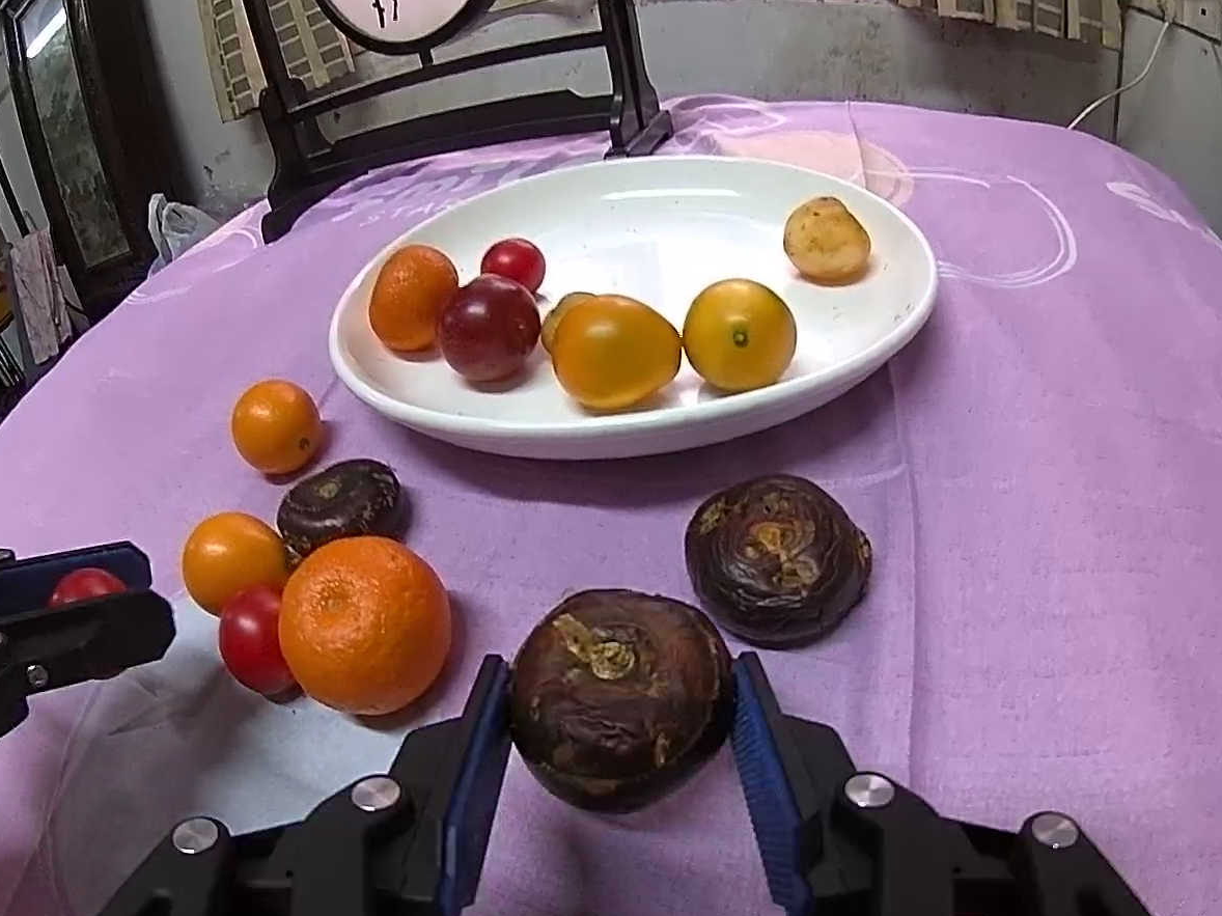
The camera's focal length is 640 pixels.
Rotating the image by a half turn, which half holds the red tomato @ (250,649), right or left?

right

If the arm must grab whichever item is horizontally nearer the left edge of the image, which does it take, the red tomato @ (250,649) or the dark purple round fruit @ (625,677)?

the red tomato

